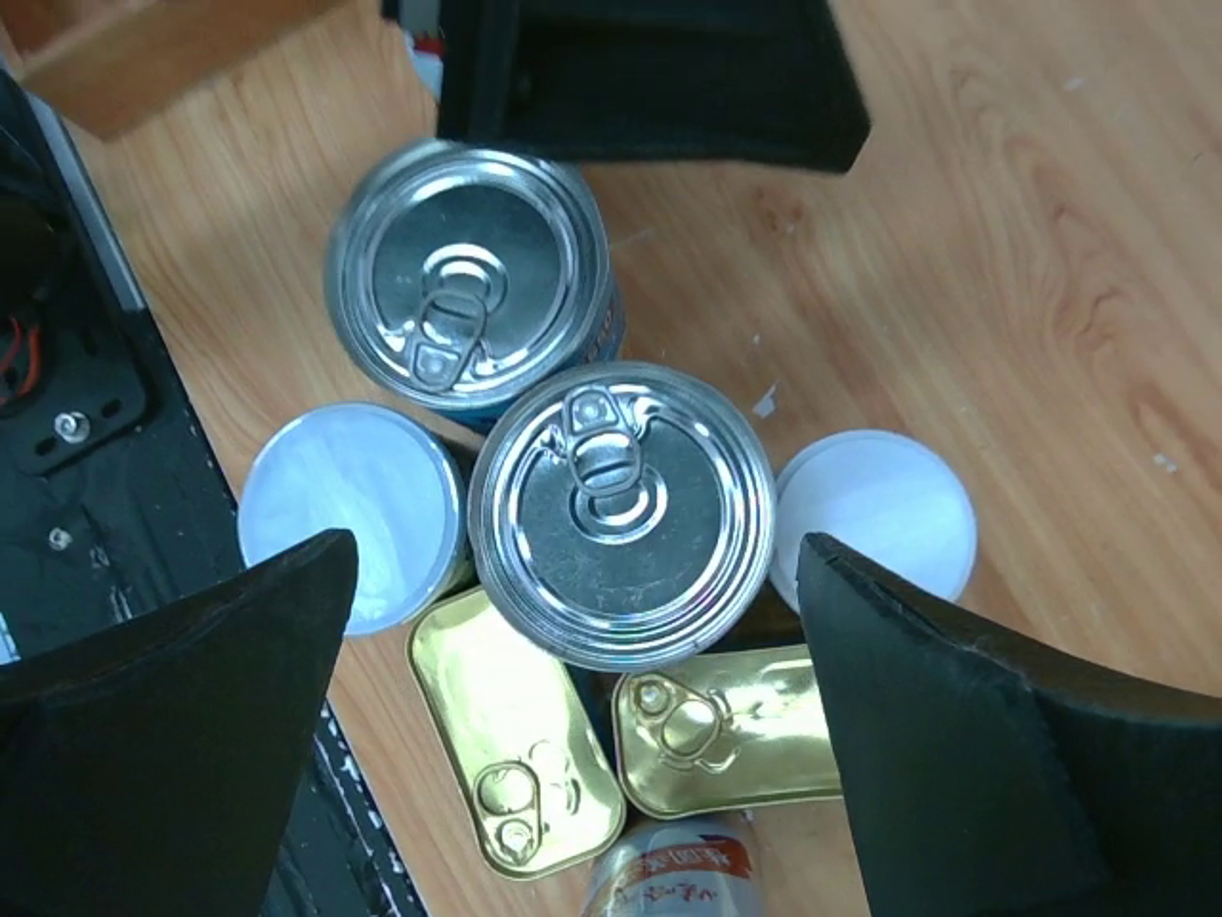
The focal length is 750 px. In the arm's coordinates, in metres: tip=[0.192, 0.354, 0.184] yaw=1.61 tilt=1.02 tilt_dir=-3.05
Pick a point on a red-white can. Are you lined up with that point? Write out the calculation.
Red-white can: pixel (690, 868)
Where the gripper would land if lowered vertically: (599, 555)
Offset right in the image ~ 0.024 m
Offset up in the image ~ -0.090 m
Image right, in the arm's axes = (cos(yaw), sin(yaw)) = (cos(1.61), sin(1.61)) = (-0.039, 0.999)
Image up, in the arm's axes = (-sin(yaw), cos(yaw)) = (-0.999, -0.039)
Move = offset right * image right + offset up * image up = 0.024 * (-0.039, 0.999) + (-0.090) * (-0.999, -0.039) = (0.089, 0.027) m
New position = tip + move = (0.192, 0.354) + (0.089, 0.027) = (0.281, 0.381) m
Length of the move = sqrt(0.089**2 + 0.027**2) = 0.093 m
Lined up (within 0.02 m)? 0.093 >= 0.02, so no
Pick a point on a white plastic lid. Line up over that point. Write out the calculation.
White plastic lid: pixel (358, 469)
Where the gripper would land if lowered vertically: (599, 555)
Offset right in the image ~ -0.081 m
Offset up in the image ~ 0.027 m
Image right, in the arm's axes = (cos(yaw), sin(yaw)) = (cos(1.61), sin(1.61)) = (-0.039, 0.999)
Image up, in the arm's axes = (-sin(yaw), cos(yaw)) = (-0.999, -0.039)
Move = offset right * image right + offset up * image up = -0.081 * (-0.039, 0.999) + 0.027 * (-0.999, -0.039) = (-0.024, -0.082) m
New position = tip + move = (0.192, 0.354) + (-0.024, -0.082) = (0.168, 0.272) m
Length of the move = sqrt((-0.024)**2 + (-0.082)**2) = 0.085 m
Lined up before moving (within 0.02 m)? 0.085 >= 0.02, so no
